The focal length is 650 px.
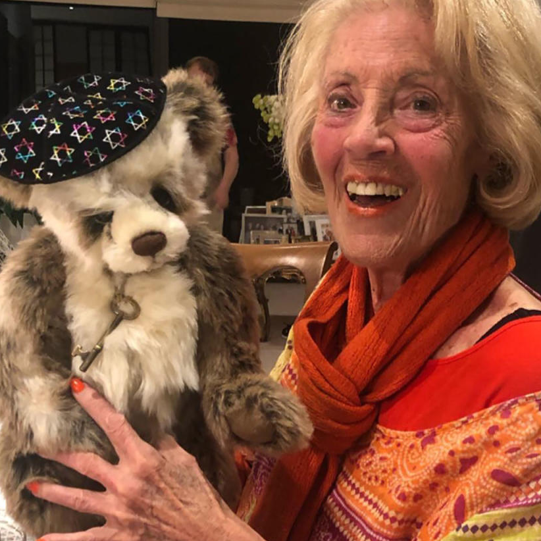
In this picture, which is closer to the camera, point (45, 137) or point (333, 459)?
point (45, 137)

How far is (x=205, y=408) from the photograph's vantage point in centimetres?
78

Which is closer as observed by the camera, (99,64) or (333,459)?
(333,459)

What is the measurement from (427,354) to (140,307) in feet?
1.19

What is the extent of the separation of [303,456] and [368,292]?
0.27m

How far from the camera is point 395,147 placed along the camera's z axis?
817 millimetres

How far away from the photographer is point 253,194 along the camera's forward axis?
4.52 metres

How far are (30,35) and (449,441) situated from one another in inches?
167

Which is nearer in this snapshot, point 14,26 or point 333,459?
point 333,459

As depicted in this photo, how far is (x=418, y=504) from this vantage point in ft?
2.50

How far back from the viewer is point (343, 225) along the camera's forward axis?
35.4 inches

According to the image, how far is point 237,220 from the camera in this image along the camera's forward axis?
4.54 meters

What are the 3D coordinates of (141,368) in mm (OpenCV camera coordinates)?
(-146, 111, 739)

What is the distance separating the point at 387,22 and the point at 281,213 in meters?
3.15

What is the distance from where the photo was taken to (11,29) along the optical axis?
4243 millimetres

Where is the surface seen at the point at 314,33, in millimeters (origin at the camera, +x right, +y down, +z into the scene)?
(67, -362, 989)

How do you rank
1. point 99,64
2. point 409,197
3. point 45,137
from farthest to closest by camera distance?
1. point 99,64
2. point 409,197
3. point 45,137

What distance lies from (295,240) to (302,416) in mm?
2940

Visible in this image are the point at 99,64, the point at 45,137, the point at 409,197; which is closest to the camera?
the point at 45,137

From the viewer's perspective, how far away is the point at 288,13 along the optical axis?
4308 mm

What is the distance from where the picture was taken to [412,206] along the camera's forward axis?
2.75 ft

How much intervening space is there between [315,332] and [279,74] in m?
0.55

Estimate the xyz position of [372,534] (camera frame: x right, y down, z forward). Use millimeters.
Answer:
(124, 321, 794)
